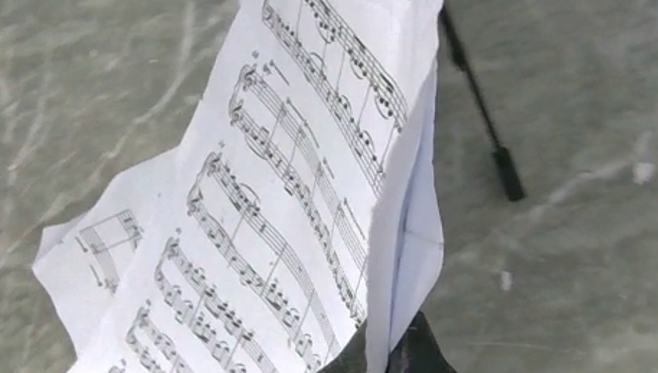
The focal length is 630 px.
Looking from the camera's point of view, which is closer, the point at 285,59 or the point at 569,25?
the point at 285,59

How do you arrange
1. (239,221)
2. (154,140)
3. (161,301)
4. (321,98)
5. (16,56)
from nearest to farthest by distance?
(321,98)
(239,221)
(161,301)
(154,140)
(16,56)

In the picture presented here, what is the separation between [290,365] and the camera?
242mm

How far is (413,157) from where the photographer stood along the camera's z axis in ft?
0.410

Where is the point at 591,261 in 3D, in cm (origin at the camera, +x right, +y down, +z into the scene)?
(11.3, 3.2, 25.5)

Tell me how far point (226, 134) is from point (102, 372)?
0.142 metres

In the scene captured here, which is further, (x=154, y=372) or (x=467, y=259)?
(x=154, y=372)

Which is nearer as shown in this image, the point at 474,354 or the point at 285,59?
the point at 285,59

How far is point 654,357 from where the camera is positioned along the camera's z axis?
9.52 inches

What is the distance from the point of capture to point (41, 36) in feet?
1.175

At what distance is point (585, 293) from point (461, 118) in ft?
0.310

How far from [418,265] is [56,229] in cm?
26.6

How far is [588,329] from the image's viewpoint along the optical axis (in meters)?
0.252

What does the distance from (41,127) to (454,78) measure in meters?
0.217

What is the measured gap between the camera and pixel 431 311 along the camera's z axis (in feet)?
0.902

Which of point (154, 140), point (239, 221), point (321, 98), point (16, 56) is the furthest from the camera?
point (16, 56)

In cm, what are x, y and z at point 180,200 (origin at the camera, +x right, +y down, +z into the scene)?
(-6.5, 0.7, 29.5)

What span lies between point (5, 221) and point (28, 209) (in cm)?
1.5

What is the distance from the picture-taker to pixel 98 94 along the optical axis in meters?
0.343

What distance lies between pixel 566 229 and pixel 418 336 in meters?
0.167

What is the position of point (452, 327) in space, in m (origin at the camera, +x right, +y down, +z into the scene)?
(0.056, 0.063, 0.271)

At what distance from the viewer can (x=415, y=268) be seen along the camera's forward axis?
127mm

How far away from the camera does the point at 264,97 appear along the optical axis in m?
0.240
